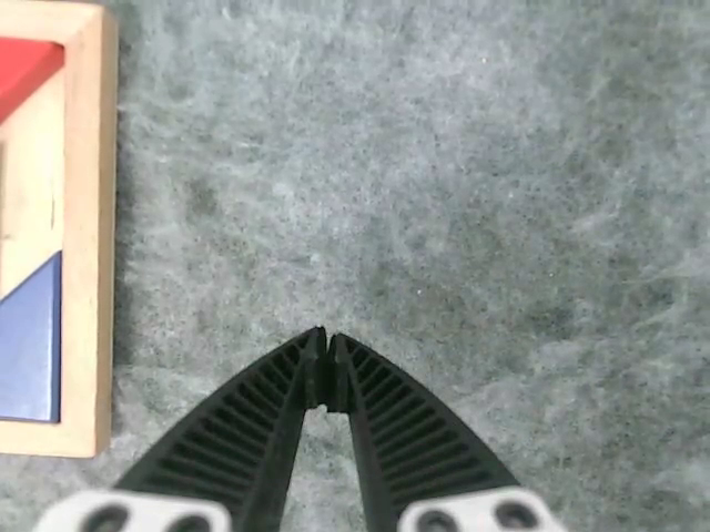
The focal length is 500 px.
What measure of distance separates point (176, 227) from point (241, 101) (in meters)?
0.040

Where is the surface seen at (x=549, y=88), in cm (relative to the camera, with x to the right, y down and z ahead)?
(5.6, -4.8, 14.1)

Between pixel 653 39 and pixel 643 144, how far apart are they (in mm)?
29

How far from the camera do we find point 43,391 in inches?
5.51

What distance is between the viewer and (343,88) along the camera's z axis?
0.141 metres

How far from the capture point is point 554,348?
14.9 cm

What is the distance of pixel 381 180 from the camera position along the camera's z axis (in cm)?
14.4

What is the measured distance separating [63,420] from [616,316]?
16.0 centimetres

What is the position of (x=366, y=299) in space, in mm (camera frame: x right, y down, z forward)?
(5, 12, 149)

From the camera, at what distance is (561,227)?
0.145 meters

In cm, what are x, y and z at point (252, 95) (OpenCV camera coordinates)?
(-2.7, -4.6, 14.0)

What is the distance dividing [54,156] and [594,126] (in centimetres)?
15.0

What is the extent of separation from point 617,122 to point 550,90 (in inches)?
0.82

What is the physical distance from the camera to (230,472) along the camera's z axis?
0.086 m

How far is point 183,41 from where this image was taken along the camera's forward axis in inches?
5.47

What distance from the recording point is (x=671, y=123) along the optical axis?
0.141 m

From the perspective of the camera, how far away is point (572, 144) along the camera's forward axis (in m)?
0.142

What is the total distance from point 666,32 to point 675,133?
2.8 cm
